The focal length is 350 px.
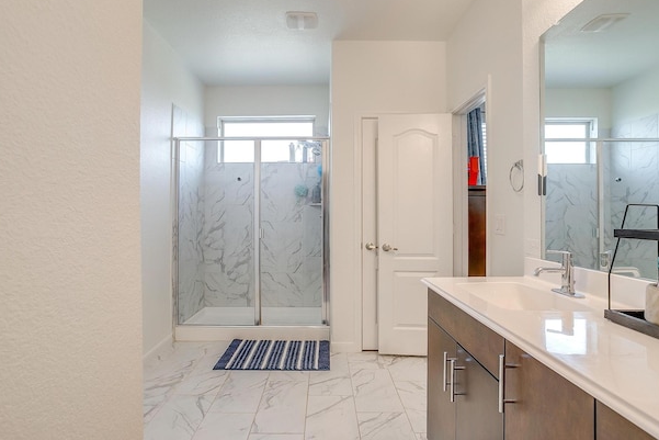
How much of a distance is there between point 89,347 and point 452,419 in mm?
1299

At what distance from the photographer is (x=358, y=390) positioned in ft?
7.74

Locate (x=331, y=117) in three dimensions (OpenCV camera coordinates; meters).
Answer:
(0.02, -0.91, 3.11)

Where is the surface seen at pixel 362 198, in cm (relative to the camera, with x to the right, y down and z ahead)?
(29, -19, 305)

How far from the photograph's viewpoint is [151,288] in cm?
293

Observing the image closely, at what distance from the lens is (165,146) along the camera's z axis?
10.4 ft

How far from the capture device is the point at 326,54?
3.35 metres

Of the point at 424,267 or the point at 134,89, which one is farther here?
the point at 424,267

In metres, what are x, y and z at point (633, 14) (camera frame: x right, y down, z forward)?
(1.09, -0.74, 1.25)

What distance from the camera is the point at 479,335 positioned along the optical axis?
3.79ft

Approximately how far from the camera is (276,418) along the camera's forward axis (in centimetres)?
203

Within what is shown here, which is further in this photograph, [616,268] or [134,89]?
[616,268]

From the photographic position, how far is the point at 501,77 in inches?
81.1

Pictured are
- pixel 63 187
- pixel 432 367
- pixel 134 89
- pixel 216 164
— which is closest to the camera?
pixel 63 187

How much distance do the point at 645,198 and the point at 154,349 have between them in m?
3.29

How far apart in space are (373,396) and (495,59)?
2.24 metres

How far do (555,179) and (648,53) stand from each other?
59 centimetres

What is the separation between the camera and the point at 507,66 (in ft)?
6.52

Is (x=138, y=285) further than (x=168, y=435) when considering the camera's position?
No

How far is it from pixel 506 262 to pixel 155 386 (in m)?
2.43

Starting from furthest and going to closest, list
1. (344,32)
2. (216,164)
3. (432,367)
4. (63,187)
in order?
(216,164) > (344,32) > (432,367) > (63,187)

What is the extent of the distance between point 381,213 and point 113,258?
92.0 inches

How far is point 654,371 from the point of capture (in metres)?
0.69
